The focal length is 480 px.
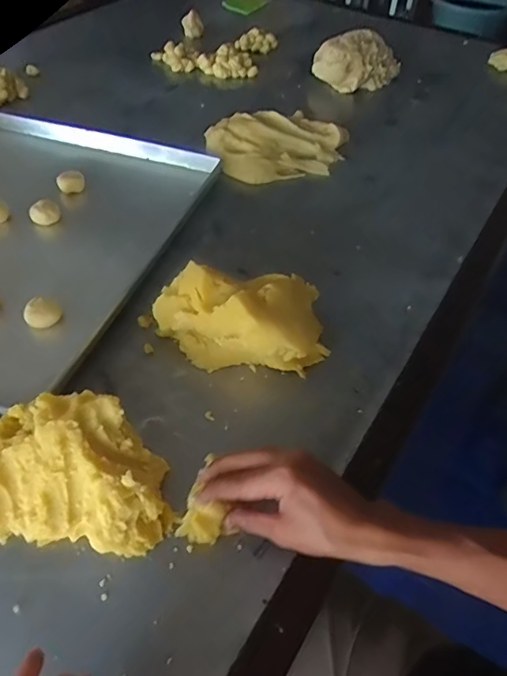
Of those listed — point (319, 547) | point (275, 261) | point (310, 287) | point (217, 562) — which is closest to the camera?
point (319, 547)

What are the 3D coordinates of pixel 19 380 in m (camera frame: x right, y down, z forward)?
(-0.287, 0.052, 0.591)

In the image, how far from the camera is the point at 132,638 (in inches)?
14.91

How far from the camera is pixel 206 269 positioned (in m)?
0.53

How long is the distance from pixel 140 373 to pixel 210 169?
38.3 centimetres

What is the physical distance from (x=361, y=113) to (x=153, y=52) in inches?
18.78

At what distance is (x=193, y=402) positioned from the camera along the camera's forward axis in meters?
0.52

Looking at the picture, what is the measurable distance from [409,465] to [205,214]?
931 millimetres

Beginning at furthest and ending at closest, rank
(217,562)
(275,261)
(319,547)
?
(275,261)
(217,562)
(319,547)

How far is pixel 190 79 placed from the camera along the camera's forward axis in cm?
103.0

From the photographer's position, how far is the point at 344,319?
607 mm

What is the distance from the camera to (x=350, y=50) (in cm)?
94.3

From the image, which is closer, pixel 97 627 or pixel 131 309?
pixel 97 627

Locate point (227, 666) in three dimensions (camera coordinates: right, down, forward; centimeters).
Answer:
(-2.0, 25.1, 36.8)

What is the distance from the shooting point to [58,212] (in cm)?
67.2

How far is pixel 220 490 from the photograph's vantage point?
398mm

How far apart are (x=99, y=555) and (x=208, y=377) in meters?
0.21

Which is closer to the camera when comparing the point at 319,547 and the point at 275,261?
the point at 319,547

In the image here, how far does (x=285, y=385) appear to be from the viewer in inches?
21.23

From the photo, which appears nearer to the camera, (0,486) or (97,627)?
(97,627)

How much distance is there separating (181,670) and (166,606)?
0.05 meters

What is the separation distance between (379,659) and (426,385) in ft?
2.90

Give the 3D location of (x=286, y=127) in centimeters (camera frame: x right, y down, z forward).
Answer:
(5.5, -35.6, 81.5)
